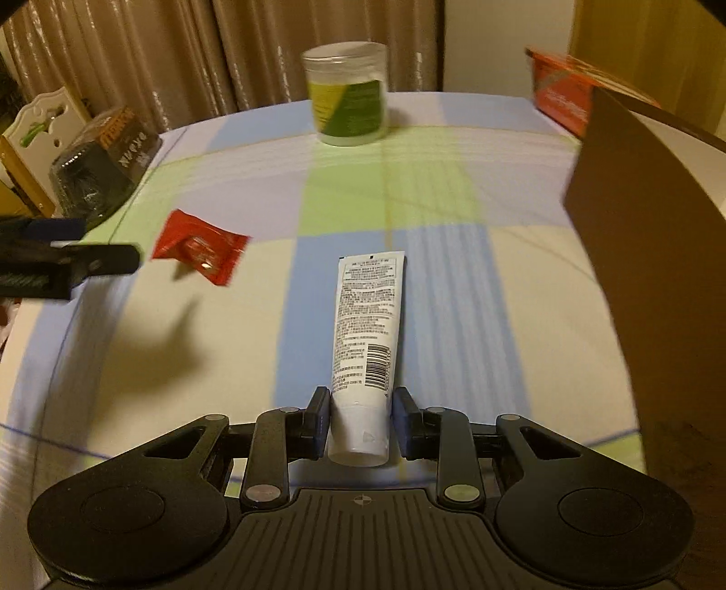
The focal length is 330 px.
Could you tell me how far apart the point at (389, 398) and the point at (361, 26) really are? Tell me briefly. 50.8 inches or so.
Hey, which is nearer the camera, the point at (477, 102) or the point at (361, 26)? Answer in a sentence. It's the point at (477, 102).
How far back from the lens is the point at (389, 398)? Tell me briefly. Maybe 5.5 inches.
